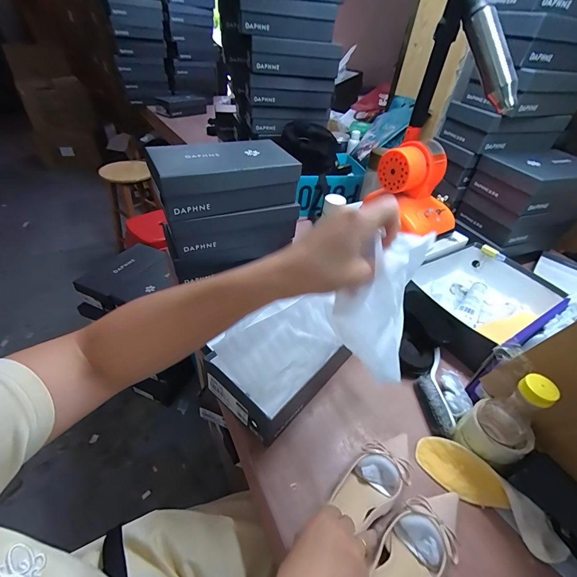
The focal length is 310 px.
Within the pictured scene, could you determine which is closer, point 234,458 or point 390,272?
point 390,272

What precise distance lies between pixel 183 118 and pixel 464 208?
174.2 cm

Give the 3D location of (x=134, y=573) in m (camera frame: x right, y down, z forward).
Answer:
(-0.195, 0.362, 0.388)

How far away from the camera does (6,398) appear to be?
0.222 m

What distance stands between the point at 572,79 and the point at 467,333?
0.722 meters

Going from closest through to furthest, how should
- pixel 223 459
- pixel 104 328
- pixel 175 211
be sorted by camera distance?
1. pixel 104 328
2. pixel 175 211
3. pixel 223 459

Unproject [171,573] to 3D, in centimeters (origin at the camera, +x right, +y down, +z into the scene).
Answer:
(-15.6, 38.1, 40.9)

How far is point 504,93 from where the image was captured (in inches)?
23.30

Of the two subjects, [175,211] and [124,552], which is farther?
[175,211]

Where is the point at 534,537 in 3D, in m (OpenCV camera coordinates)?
(0.340, 0.343, 0.422)

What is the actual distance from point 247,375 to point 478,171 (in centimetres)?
85.4

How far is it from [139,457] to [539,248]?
4.705 ft

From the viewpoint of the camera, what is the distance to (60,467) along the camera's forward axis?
1.013 meters

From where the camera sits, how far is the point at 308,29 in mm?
985

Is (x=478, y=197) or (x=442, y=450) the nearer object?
(x=442, y=450)

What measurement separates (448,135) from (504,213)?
28.6 centimetres

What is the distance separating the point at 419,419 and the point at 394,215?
1.448 ft

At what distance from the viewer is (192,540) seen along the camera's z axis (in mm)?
441

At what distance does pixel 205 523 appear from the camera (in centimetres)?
46.0

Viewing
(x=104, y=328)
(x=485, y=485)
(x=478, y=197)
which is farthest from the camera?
(x=478, y=197)

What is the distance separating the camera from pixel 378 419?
550mm

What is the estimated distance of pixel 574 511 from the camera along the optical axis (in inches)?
17.55

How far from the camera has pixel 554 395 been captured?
0.387 meters
